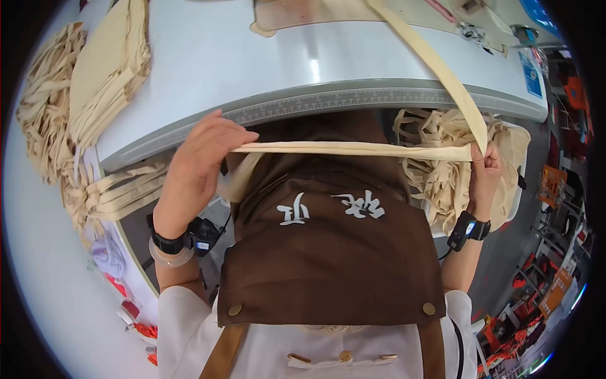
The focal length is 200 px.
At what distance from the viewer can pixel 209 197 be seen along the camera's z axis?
18.7cm

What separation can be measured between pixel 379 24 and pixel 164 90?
0.342 meters

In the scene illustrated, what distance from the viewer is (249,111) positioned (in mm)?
249

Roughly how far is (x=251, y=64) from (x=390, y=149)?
0.207 meters

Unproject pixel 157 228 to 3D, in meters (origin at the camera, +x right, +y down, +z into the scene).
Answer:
(-0.175, 0.051, 0.183)

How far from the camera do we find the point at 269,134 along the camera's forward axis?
0.381 meters

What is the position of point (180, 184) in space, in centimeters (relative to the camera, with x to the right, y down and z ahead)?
(-11.2, -0.2, 15.4)

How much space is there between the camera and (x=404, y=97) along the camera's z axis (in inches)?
8.87

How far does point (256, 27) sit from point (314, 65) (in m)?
0.106

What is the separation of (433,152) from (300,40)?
8.81 inches

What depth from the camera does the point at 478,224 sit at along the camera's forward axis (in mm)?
227

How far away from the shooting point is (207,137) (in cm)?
16.5

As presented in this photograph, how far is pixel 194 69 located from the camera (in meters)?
0.220

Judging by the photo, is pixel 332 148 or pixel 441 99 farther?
pixel 441 99

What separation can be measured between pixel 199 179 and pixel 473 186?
394 millimetres

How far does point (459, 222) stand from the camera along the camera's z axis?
0.242m

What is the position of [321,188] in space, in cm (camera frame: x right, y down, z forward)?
(2.9, 0.2, 29.6)

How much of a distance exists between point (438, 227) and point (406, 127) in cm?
52.8

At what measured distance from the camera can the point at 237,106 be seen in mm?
242
